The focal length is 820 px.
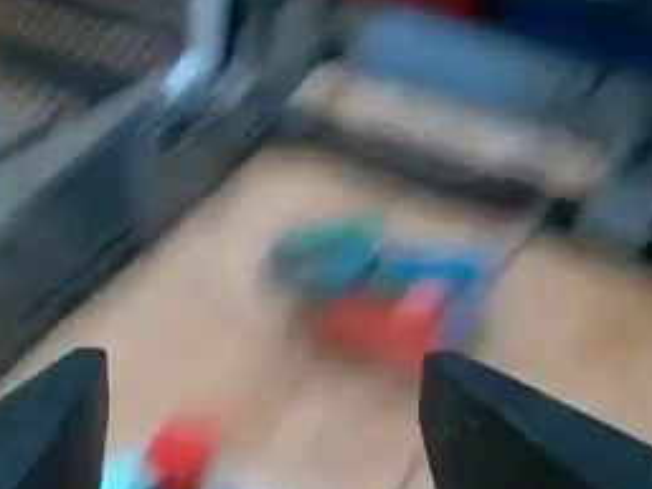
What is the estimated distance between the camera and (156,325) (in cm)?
53.0

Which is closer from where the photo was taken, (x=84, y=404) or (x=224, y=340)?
(x=84, y=404)

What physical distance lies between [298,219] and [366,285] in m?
0.132

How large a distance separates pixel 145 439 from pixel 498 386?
15.33 inches

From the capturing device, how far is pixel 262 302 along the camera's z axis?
1.871 ft

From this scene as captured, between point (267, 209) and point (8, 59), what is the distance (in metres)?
2.387

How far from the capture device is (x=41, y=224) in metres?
0.553

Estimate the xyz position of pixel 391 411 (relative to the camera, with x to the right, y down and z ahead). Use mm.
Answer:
(38, 102, 510)

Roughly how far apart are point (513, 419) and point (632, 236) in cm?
65.1

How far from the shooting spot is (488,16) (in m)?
2.297

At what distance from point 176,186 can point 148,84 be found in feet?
7.266

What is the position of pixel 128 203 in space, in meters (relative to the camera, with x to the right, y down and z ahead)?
(-0.147, -0.030, 0.596)

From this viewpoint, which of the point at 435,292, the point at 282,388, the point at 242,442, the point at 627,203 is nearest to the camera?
the point at 242,442

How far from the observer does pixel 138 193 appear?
0.587m

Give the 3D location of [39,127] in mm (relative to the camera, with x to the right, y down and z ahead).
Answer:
(-861, -352, 2376)

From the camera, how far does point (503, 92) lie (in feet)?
9.765

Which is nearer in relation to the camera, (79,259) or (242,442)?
(242,442)

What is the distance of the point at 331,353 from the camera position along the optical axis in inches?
21.33

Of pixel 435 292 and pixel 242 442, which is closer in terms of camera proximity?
pixel 242 442

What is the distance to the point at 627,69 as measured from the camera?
2.196m

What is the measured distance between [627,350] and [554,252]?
0.366ft

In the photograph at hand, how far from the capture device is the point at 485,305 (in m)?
0.598

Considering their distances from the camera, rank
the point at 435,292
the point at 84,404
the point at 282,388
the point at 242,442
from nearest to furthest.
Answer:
1. the point at 84,404
2. the point at 242,442
3. the point at 282,388
4. the point at 435,292
